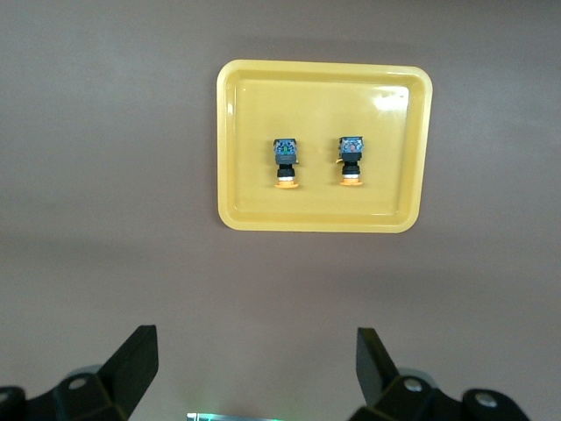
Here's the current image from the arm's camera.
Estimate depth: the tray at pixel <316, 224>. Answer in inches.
22.4 in
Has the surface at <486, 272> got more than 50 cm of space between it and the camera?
yes
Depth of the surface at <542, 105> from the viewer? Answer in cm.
55.9 cm
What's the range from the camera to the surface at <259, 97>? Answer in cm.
54.3 cm
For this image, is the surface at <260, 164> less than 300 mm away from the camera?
no
